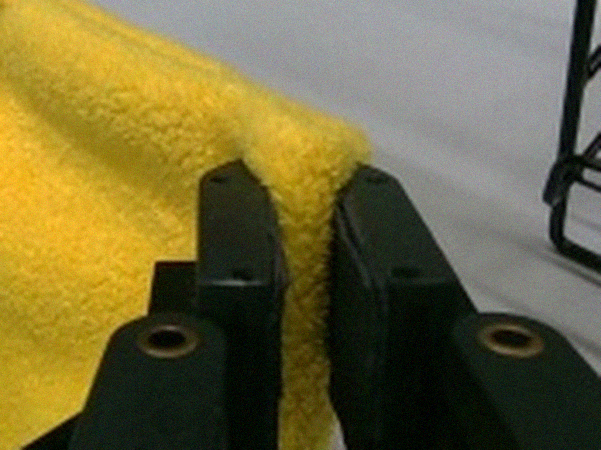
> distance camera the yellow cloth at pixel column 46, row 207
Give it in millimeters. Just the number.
155
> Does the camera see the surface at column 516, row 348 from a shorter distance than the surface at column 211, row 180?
yep
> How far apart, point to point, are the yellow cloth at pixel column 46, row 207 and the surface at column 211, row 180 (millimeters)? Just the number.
67
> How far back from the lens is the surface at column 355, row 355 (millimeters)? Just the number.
87
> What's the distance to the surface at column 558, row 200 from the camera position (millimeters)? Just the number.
219
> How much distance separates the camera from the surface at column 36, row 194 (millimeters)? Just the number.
157
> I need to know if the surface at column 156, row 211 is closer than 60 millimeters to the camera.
nope
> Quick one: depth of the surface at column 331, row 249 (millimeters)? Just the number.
98
